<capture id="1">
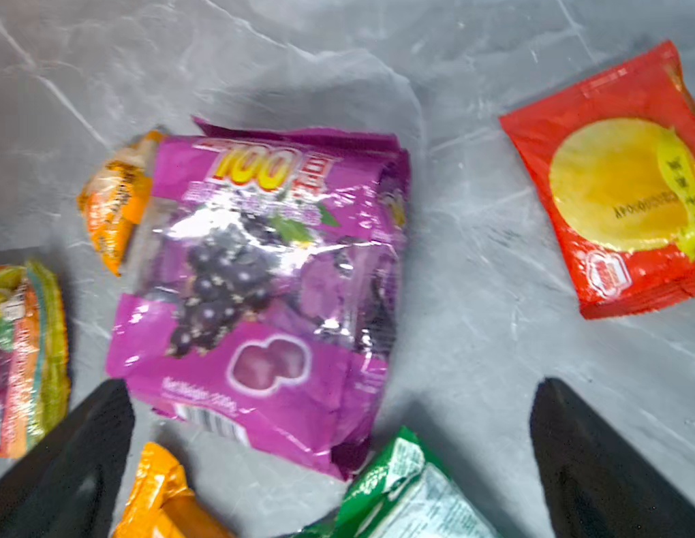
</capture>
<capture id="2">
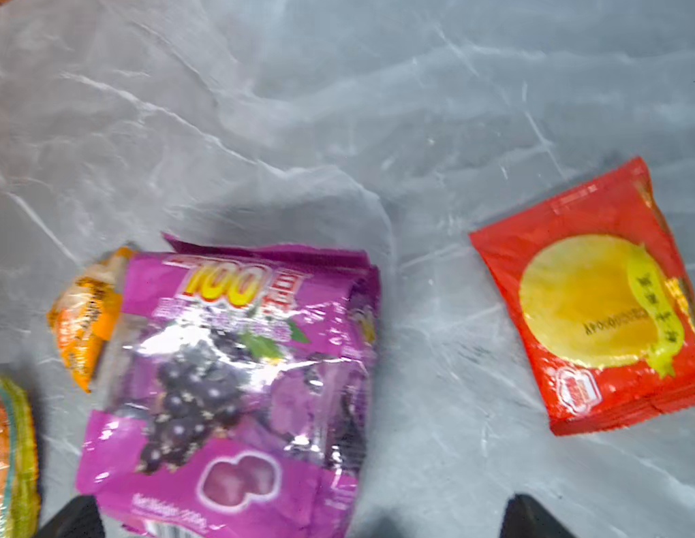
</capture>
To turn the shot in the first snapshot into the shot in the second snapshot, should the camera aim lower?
no
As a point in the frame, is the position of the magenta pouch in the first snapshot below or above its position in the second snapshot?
above
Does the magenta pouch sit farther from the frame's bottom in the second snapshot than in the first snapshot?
no
